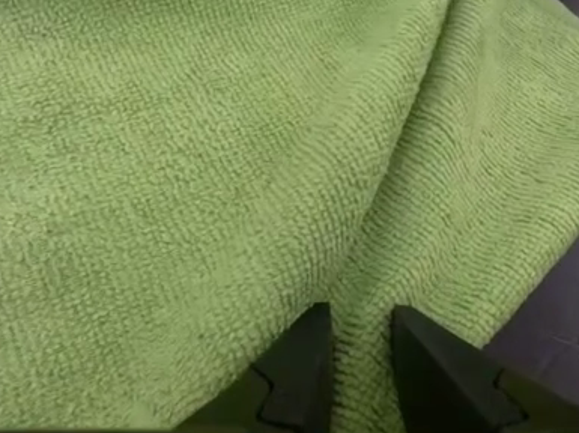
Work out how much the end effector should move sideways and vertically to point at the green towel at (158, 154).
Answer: Left: 50 millimetres / up: 35 millimetres
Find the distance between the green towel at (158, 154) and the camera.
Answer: 122 millimetres
